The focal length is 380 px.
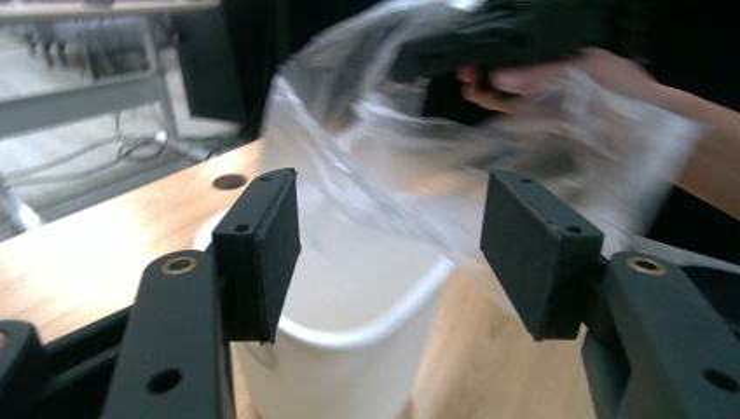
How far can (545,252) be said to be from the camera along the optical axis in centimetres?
8.2

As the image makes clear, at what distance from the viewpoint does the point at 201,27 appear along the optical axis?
1708 mm

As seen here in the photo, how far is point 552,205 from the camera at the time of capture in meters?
0.090

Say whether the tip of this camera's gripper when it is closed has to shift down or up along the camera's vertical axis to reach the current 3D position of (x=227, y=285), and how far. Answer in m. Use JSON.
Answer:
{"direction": "down", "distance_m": 0.020}

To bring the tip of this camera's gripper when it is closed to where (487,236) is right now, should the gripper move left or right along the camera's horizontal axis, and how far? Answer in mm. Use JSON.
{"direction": "right", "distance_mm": 31}

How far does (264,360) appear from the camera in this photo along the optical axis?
0.649ft

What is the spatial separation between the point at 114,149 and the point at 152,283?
228.9 cm

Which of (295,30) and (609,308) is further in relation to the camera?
(295,30)

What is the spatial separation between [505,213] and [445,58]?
0.166 meters

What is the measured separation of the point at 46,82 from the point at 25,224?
177.8cm

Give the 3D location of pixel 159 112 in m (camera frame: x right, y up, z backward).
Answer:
(-1.074, 0.496, -1.922)

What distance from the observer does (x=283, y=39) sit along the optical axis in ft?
4.910

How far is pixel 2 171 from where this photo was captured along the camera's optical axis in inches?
67.19

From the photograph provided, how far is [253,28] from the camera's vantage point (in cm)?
169.0

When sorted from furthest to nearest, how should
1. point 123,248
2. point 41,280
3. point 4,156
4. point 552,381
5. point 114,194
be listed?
point 4,156
point 114,194
point 123,248
point 41,280
point 552,381

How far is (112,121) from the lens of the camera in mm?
2233

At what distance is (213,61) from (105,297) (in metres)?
1.698

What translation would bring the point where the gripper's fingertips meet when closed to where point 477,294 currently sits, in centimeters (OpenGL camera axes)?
(10.7, -9.3, -28.7)

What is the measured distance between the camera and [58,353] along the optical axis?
0.206ft

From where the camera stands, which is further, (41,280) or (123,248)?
(123,248)

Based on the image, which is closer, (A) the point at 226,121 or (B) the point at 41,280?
(B) the point at 41,280

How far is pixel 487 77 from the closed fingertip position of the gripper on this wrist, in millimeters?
177

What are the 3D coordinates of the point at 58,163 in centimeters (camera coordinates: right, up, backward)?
(-149.4, 22.3, -180.1)

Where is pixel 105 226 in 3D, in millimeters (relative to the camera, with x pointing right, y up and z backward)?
(-322, -20, -458)

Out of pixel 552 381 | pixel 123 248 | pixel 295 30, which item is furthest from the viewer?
pixel 295 30

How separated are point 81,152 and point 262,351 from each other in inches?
88.12

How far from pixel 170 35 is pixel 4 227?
42.34 inches
